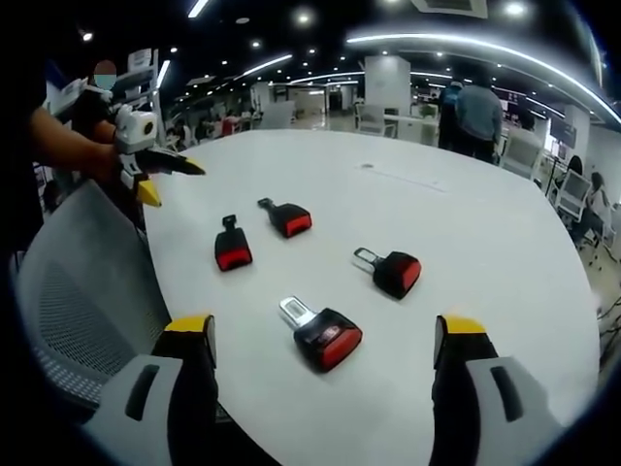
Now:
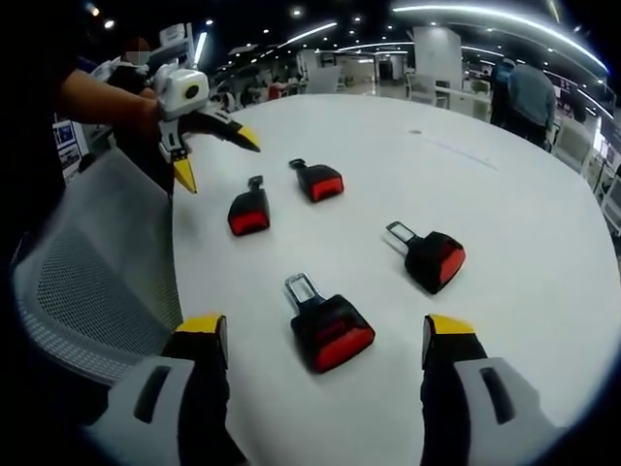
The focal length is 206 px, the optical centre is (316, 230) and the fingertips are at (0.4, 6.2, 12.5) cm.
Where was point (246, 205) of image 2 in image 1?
[229, 243]
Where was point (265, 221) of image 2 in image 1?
[248, 257]
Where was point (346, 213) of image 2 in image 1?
[317, 245]
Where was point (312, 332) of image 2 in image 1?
[313, 339]
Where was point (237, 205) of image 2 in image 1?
[220, 243]
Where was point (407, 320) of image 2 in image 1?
[383, 321]
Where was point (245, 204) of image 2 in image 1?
[228, 242]
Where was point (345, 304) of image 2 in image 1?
[334, 314]
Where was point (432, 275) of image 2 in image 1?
[396, 285]
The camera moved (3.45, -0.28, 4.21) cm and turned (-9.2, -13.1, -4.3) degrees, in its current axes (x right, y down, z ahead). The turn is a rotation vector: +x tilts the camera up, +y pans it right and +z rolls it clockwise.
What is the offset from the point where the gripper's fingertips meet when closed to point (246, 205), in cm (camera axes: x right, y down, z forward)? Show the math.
Match in image 1: (229, 243)
Lens distortion: too large to triangulate
Depth ≈ 26.2 cm
Right of the camera ≈ -9.2 cm
Down from the camera ≈ -3.4 cm
Offset = (right, down, depth) - fingertips = (-9.2, -3.4, 26.2) - (0.4, 6.2, 12.5) = (-9.6, -9.6, 13.7) cm
Would closing now pinch that exact spot? no
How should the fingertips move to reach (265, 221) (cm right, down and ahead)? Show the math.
Match in image 1: (248, 257)
Lens distortion: small
Corrected for the turn = (248, 257) rotated by (9.2, 13.1, 4.3) degrees = (297, 220)
Shift in x = 297 - 265 = 32 px
Pixels from centre = 297 - 316 = -19 px
Depth = (focal length · move right - pixels from centre · move ahead) / shift = (206 · 3.45 - (-19) · 4.21) / 32 = (710.7 - (-79.99)) / 32 = 790.69 / 32 = 24.7 cm
Right of the camera = (x - centre x) · depth / focal length = (265 - 316) · 24.7 / 206 = -6.1 cm
Down from the camera = (y - centre y) · depth / focal length = (221 - 230) · 24.7 / 206 = -1.1 cm
Offset = (right, down, depth) - fingertips = (-6.1, -1.1, 24.7) - (0.4, 6.2, 12.5) = (-6.5, -7.3, 12.2) cm
Would closing now pinch that exact spot? no
